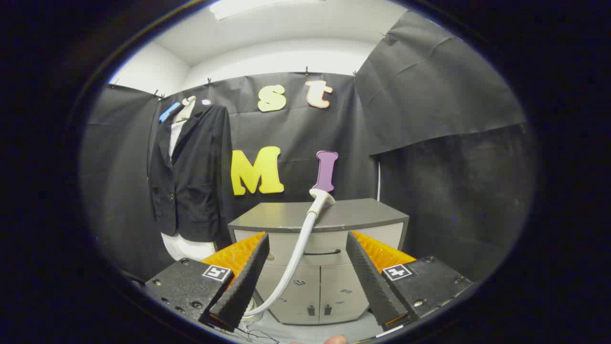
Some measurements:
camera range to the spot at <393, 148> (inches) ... 26.7
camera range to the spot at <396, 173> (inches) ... 29.8
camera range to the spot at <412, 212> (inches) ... 24.5
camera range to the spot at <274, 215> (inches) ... 20.1
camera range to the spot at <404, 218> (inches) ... 15.1
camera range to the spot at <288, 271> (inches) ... 12.1
